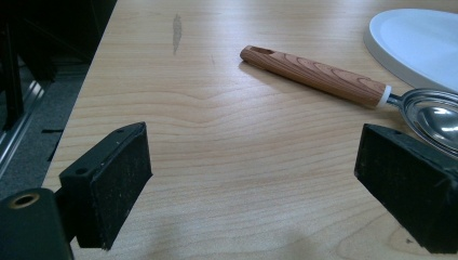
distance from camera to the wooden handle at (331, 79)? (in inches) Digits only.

7.1

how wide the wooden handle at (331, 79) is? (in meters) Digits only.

0.018

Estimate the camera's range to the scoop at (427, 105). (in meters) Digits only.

0.173

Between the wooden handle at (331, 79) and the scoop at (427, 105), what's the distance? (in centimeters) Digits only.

7.2

